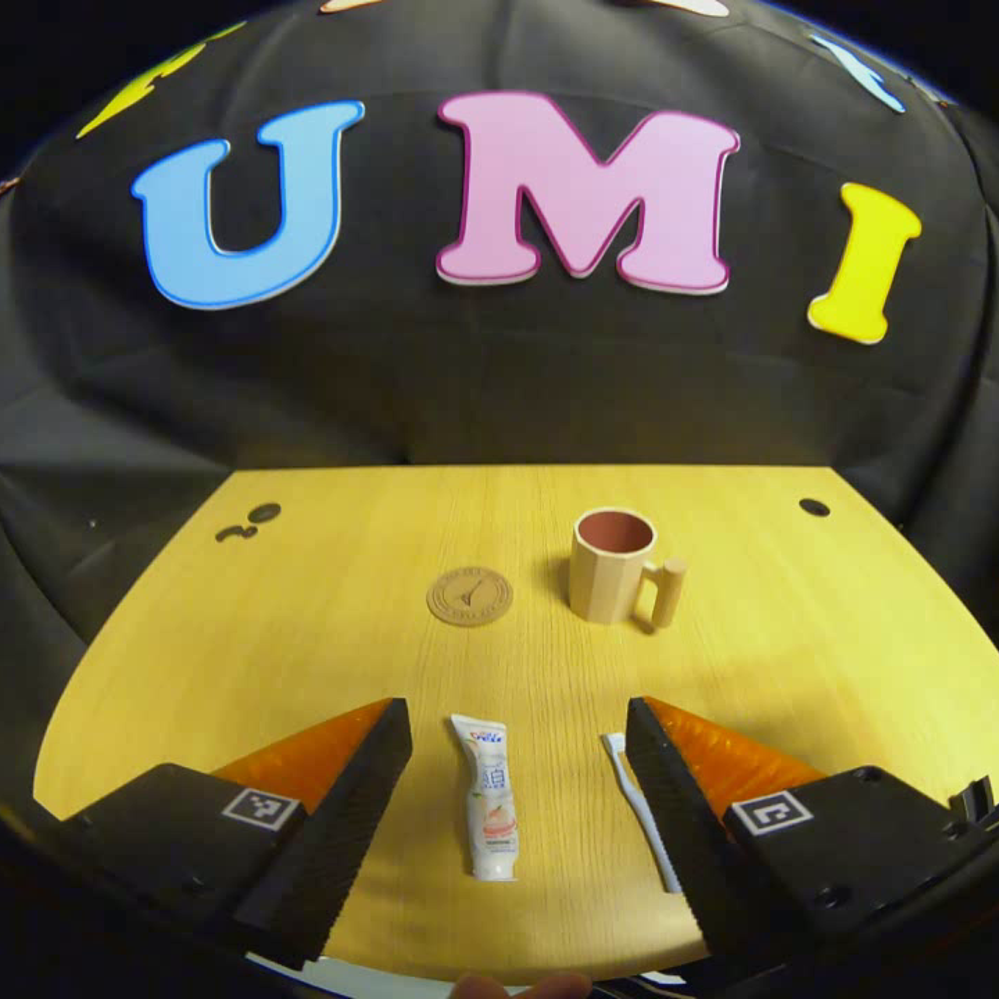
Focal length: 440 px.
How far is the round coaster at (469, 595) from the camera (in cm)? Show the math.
True size ≈ 9.0 cm
Opposite edges: (426, 596), (512, 596)
Size in the image = 512 − 426 = 86 px
Distance = focal length × true size / size in the image = 440 × 9.0 / 86 = 46.0 cm
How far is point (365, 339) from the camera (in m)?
0.51
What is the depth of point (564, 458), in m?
0.69
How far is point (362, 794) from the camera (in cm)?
8.9
